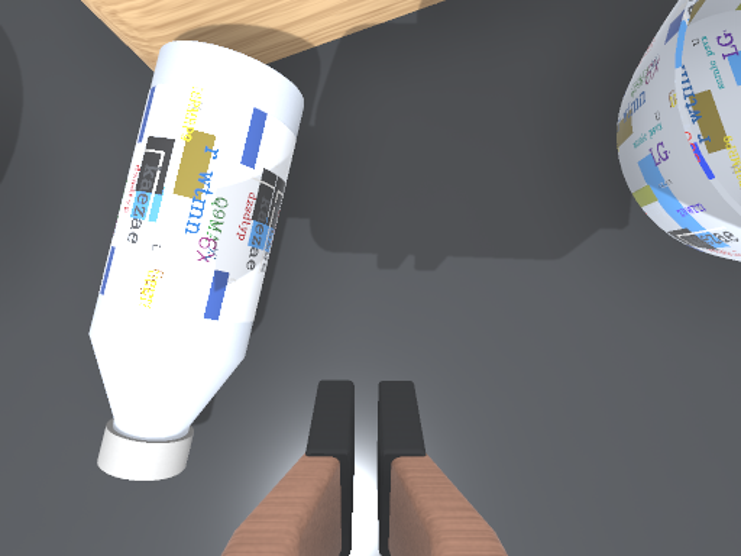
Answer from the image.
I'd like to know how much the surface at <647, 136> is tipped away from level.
approx. 81 degrees

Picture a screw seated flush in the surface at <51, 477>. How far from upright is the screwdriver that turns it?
approx. 0 degrees

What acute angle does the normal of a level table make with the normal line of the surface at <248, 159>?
approx. 45 degrees

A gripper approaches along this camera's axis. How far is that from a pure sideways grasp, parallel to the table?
approx. 86 degrees

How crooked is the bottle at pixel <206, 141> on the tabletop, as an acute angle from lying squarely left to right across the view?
approx. 77 degrees

